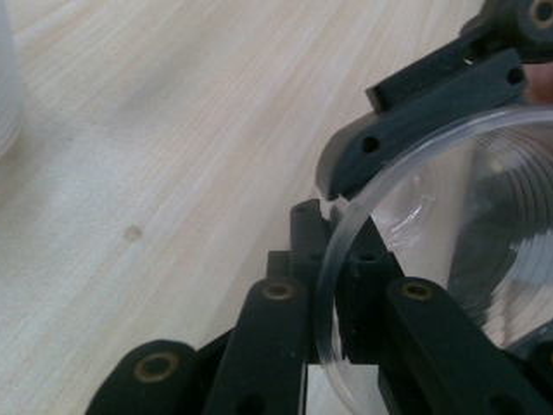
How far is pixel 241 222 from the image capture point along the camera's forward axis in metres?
0.16

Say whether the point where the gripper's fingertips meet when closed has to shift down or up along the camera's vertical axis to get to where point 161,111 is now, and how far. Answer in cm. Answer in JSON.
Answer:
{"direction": "up", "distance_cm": 4.9}

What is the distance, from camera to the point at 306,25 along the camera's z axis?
229 millimetres

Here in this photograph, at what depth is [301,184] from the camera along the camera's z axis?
0.19 metres

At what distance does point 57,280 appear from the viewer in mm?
127

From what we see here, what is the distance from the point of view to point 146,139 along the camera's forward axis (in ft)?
0.52

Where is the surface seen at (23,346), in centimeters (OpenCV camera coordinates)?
(-7.8, 4.3, 11.7)

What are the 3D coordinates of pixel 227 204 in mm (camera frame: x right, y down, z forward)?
(-21, -1, 164)

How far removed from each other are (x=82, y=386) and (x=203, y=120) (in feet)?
0.37

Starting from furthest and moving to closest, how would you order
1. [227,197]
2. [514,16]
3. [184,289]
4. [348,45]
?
[348,45] > [227,197] > [184,289] > [514,16]

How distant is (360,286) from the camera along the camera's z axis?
72 millimetres

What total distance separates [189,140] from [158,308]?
72mm

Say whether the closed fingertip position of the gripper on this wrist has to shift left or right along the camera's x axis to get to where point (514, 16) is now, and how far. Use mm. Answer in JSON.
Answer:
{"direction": "right", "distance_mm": 27}

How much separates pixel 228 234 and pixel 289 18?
0.14 metres

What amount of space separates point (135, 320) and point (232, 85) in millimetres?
117

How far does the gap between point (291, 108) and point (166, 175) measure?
0.08 m

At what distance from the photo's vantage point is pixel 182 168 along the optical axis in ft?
0.53

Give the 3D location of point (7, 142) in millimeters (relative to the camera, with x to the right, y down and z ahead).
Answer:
(-91, -22, 130)

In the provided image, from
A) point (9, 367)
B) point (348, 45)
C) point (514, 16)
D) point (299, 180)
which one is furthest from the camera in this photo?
point (348, 45)

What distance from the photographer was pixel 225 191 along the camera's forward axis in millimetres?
166

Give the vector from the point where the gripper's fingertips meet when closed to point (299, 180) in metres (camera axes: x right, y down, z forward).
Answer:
(-0.002, -0.021, 0.073)

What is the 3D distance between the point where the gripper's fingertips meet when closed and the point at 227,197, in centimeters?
6.4

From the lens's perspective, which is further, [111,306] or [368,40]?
[368,40]

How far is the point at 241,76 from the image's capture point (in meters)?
0.19

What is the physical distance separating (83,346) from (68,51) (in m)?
0.12

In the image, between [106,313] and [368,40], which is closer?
[106,313]

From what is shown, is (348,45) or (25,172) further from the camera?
(348,45)
